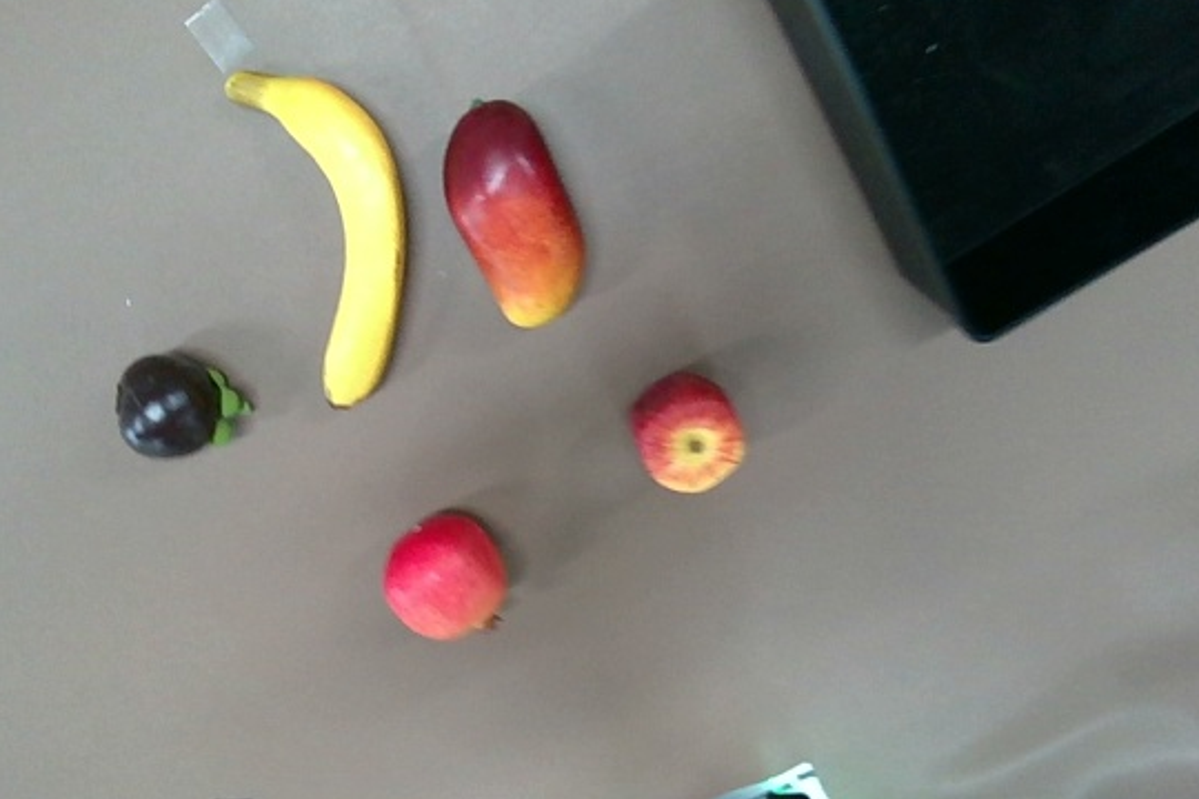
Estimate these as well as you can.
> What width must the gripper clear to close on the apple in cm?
6.2
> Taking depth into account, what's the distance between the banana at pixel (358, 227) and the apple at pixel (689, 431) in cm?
21.9
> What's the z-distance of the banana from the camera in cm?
47.4
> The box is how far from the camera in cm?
49.5
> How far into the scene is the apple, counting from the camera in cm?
50.4
